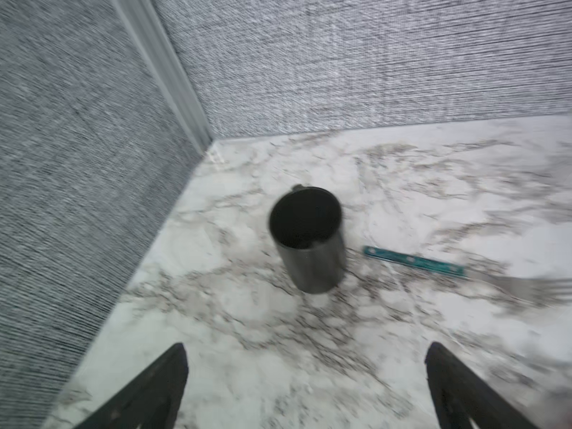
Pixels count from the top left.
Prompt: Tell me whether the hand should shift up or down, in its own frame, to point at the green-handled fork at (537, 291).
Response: down

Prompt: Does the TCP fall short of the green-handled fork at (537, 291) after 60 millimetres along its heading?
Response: yes

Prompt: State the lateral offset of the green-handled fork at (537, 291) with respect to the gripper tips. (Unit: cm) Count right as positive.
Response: 24.4

